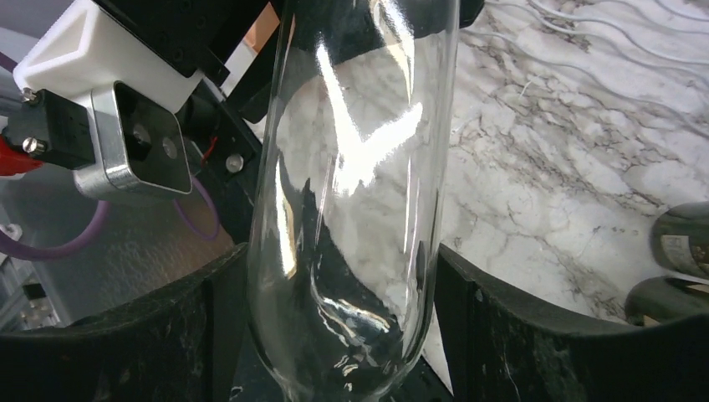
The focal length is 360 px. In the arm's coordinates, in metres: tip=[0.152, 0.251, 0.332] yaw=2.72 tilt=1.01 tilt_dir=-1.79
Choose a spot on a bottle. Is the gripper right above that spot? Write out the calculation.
Bottle: at (680, 228)
Going straight down, the gripper lands at: (343, 249)
Gap right in the image ≈ 0.229 m
Gap up in the image ≈ 0.012 m
Image right, in the arm's axes = (cos(yaw), sin(yaw)) = (cos(2.72), sin(2.72)) = (-0.912, 0.409)
Image up, in the arm's axes = (-sin(yaw), cos(yaw)) = (-0.409, -0.912)
Move = gap right × image right + gap up × image up = 0.229 × (-0.912, 0.409) + 0.012 × (-0.409, -0.912) = (-0.214, 0.083) m
Goal = tip + move = (0.152, 0.251) + (-0.214, 0.083) = (-0.062, 0.334) m
Distance to move = √((-0.214)² + 0.083²) = 0.230 m
Lined up (within 0.02 m)? 0.230 ≥ 0.02, so no
